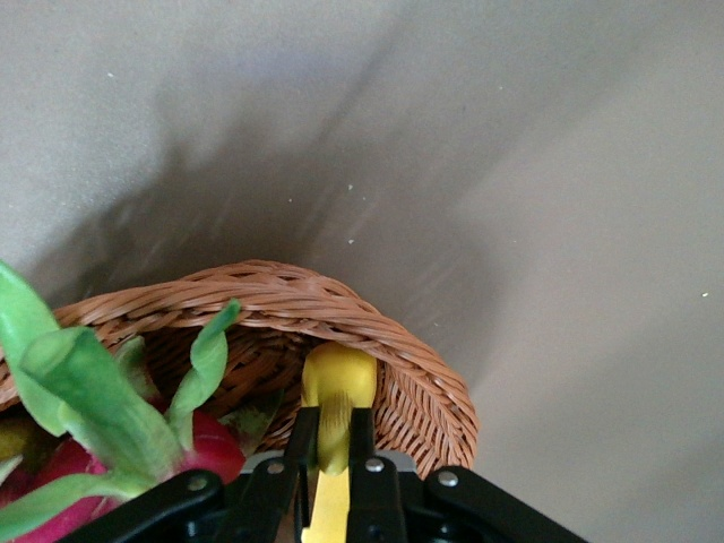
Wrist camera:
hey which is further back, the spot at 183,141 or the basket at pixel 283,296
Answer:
spot at 183,141
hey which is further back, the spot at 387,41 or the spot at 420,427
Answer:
spot at 420,427
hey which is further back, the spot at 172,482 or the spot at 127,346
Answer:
spot at 127,346
